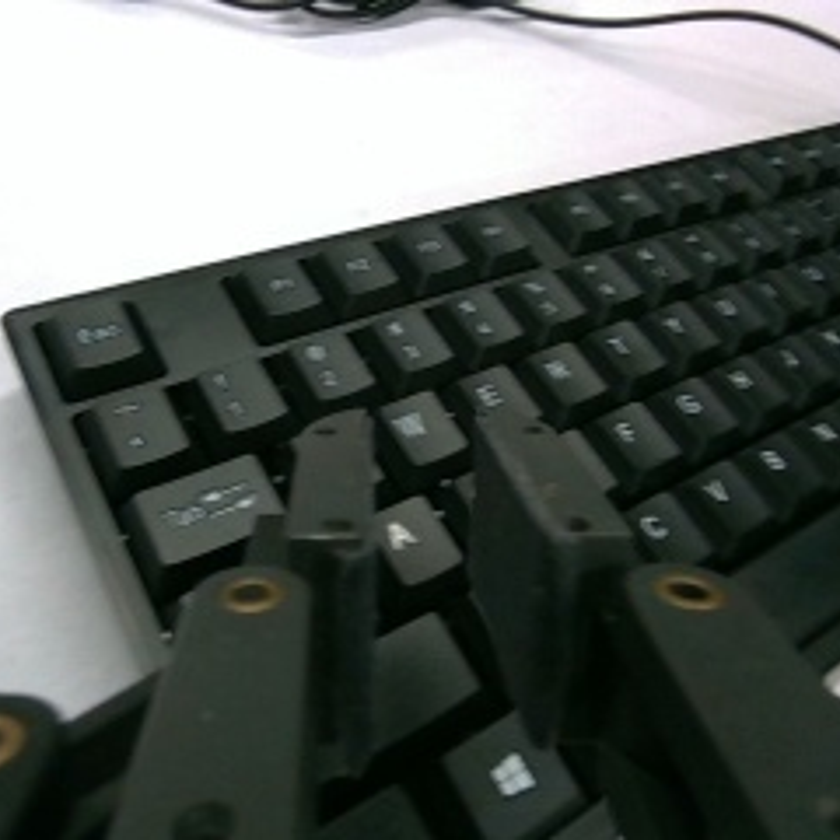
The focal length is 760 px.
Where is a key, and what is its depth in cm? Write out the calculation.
Location: (194, 516)
Edge pixels: (135, 557), (267, 485)
Apparent span = √((267 - 135)² + (557 - 485)²) = 150 px
True span ≈ 2.4 cm
Depth = focal length · true span / apparent span = 760 · 2.4 / 150 = 12.2 cm
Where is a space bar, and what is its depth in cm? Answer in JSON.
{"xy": [831, 565], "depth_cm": 14.9}
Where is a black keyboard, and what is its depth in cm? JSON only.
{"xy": [761, 309], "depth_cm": 19.1}
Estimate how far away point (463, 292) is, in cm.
16.7
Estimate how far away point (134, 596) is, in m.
0.117
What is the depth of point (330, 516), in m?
0.079
